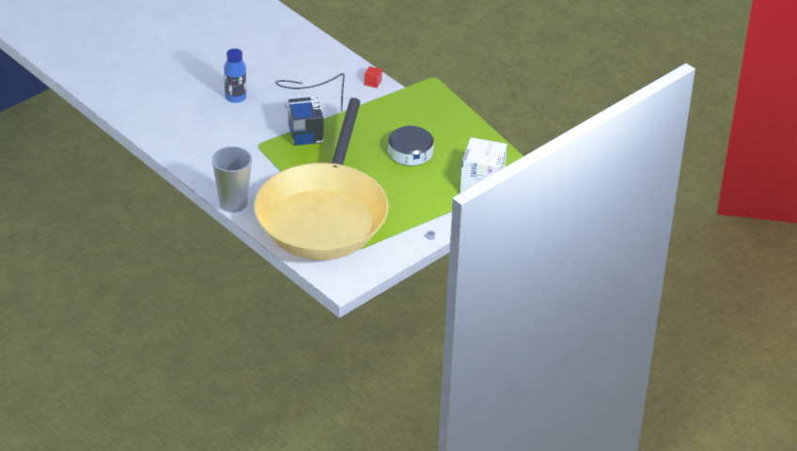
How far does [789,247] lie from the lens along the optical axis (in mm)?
4906

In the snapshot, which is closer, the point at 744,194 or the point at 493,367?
the point at 493,367

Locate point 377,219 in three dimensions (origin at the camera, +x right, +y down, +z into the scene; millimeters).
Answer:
(-38, -11, 3723)

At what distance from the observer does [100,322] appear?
464.8cm

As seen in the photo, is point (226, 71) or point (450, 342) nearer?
point (450, 342)

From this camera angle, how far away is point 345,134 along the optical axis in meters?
3.838

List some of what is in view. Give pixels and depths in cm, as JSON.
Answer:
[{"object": "cup", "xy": [232, 177], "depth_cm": 368.9}]

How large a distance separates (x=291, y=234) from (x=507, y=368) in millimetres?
486

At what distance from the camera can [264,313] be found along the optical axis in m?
4.686

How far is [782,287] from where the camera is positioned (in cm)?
480.0

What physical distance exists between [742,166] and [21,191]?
5.638 ft

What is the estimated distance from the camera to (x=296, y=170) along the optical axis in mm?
3785

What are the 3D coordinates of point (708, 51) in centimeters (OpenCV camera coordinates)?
(82.0, -46.2, 549.3)

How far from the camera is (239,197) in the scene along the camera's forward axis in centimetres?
373.1

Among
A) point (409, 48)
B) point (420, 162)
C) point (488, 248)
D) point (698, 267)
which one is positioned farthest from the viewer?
point (409, 48)

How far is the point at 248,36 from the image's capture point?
4.166 meters

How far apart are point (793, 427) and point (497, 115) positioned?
122.8cm

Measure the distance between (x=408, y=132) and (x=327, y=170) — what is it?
0.188 meters
